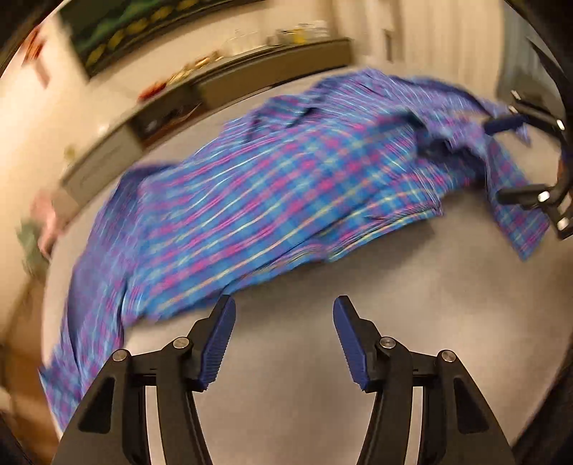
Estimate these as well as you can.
Camera distance of the point at <416, 255>? Reply in plain English. Answer: I'd say 201 mm.
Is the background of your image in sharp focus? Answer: No, the background is noticeably blurry.
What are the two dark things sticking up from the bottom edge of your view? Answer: My black gripper fingers
what is distance of the point at <304, 282> to the camera
Reply in plain English. Answer: 214 mm or so.
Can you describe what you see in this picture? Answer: A piece of blue and pink plaid fabric, possibly a shirt, lies spread on a pale surface, with my black gripper fingers in front and another black robotic part at the right edge.
Work out which of the long low cabinet at pixel <215, 89> and the point at pixel <283, 111> is closer to the camera. Reply in plain English. Answer: The point at pixel <283, 111> is in front.
